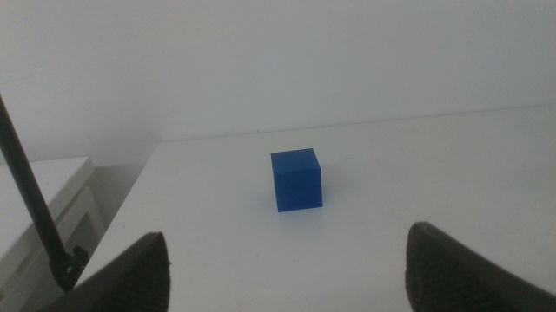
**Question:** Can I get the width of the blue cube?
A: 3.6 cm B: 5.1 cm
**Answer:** B

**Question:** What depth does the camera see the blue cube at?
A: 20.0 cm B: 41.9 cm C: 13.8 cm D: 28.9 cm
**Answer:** B

